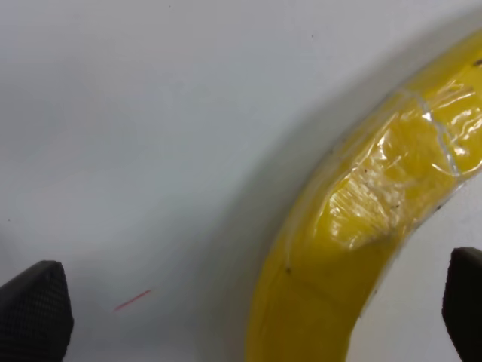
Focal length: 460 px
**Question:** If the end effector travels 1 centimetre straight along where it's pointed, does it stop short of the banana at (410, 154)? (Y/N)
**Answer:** Y

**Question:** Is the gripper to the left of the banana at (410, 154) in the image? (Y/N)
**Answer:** Y

